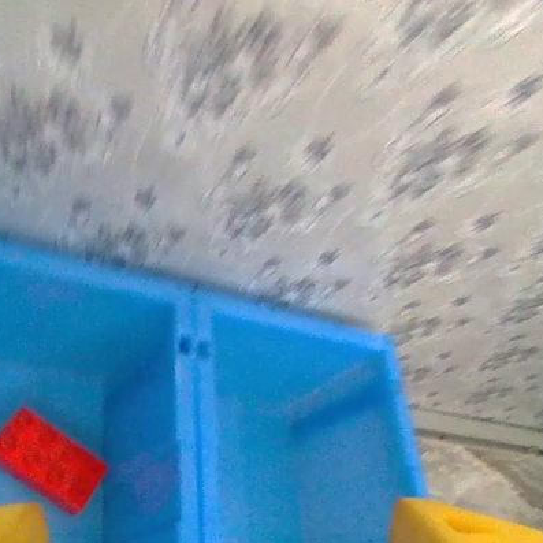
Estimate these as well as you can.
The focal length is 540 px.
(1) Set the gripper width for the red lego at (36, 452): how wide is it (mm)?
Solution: 34mm
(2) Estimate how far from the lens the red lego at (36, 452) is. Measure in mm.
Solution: 309mm
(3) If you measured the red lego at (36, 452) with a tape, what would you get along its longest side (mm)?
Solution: 63mm
